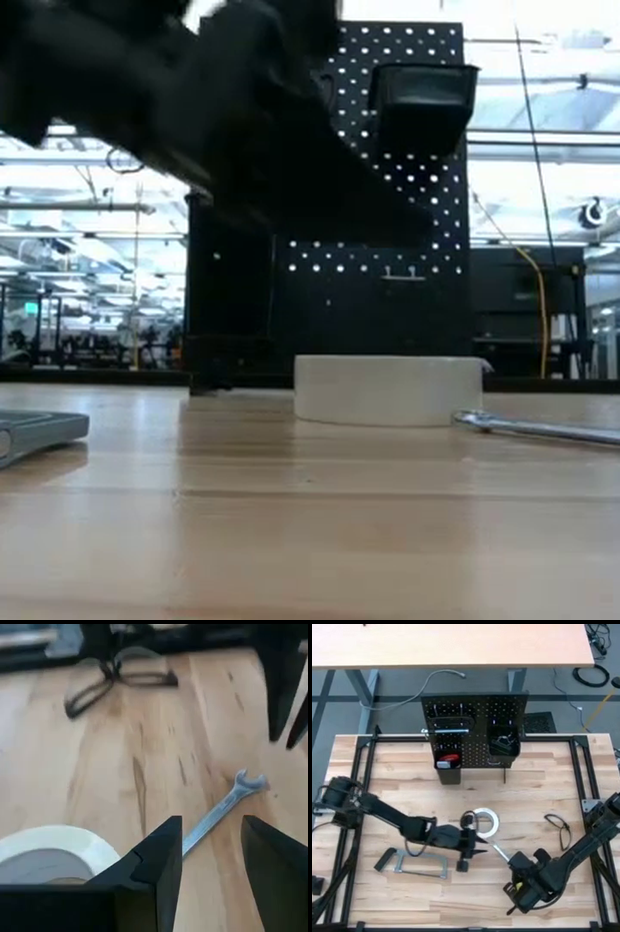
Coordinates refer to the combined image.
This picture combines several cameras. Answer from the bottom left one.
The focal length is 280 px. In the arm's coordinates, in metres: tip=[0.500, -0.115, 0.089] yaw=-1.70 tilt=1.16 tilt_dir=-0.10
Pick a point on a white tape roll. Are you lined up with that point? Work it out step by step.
White tape roll: pixel (36, 855)
Where the gripper would land if it went straight down: (218, 914)
Offset right in the image ≈ -0.109 m
Offset up in the image ≈ 0.024 m
Image right, in the arm's axes = (cos(yaw), sin(yaw)) = (cos(-1.70), sin(-1.70)) = (-0.129, -0.992)
Image up, in the arm's axes = (-sin(yaw), cos(yaw)) = (0.992, -0.129)
Move = offset right × image right + offset up × image up = -0.109 × (-0.129, -0.992) + 0.024 × (0.992, -0.129) = (0.038, 0.105) m
Target = tip + move = (0.500, -0.115) + (0.038, 0.105) = (0.538, -0.010) m
Length of the move = √(0.038² + 0.105²) = 0.112 m
Lined up (within 0.02 m)? 0.112 ≥ 0.02, so no
